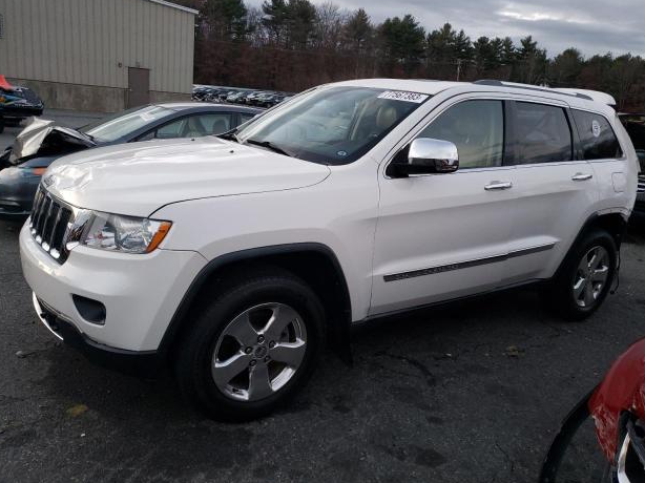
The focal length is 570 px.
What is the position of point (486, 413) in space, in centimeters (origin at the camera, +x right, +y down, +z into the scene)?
(94, 99, 329)

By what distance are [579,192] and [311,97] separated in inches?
84.8

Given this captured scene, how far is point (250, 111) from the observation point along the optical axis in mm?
6713

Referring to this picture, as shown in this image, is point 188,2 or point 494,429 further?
point 188,2

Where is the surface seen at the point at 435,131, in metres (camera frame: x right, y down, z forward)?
(0.69, -0.67, 3.49)

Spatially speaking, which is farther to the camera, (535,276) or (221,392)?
(535,276)

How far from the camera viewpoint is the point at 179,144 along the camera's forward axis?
11.8 feet

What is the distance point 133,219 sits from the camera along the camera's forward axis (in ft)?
8.22

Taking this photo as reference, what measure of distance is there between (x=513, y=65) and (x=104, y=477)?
77667mm

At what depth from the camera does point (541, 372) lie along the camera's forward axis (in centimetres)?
386

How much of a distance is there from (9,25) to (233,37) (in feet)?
151

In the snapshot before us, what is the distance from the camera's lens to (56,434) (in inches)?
109

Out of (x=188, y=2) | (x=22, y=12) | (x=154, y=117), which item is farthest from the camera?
(x=188, y=2)

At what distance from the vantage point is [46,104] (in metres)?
26.4

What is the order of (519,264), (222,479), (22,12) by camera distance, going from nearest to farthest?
(222,479) < (519,264) < (22,12)

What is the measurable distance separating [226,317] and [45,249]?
1016 millimetres

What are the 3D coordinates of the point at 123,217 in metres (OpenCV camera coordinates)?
(-0.88, -0.10, 2.52)

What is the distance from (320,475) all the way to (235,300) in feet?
2.94

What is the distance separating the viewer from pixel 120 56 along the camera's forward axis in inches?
1100

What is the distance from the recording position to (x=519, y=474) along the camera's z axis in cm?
279

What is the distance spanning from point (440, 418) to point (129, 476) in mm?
1643

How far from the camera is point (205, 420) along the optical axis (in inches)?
117

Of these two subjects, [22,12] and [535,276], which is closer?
[535,276]
